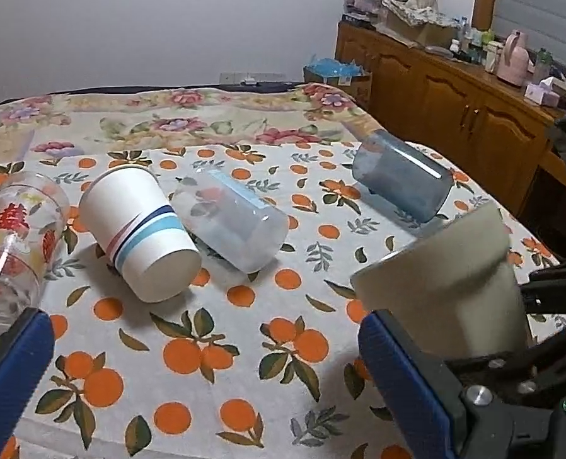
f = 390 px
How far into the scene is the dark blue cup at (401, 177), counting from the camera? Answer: 386 mm.
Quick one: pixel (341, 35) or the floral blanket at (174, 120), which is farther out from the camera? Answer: Pixel (341, 35).
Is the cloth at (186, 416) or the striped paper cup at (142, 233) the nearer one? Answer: The cloth.
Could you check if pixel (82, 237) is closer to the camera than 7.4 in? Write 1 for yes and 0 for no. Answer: 0
